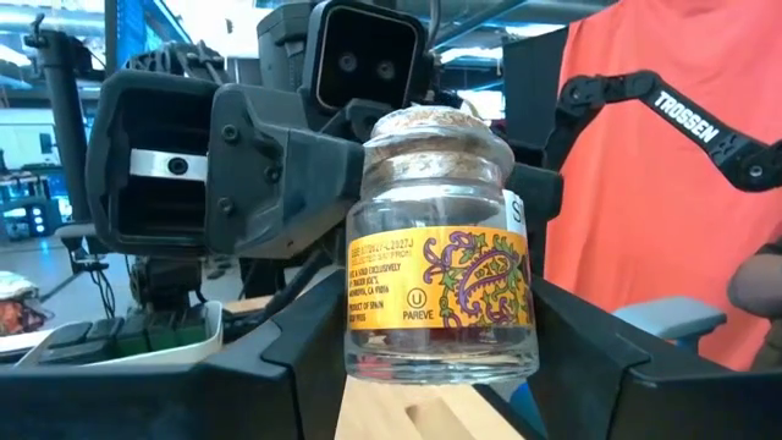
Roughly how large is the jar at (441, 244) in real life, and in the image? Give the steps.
True size ≈ 5.8 cm
Endpoints: (441, 108), (441, 383)
Size in pixels = 383 - 108 = 275 px
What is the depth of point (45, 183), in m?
4.373
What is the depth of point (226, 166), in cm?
13.3
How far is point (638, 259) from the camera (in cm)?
175.7
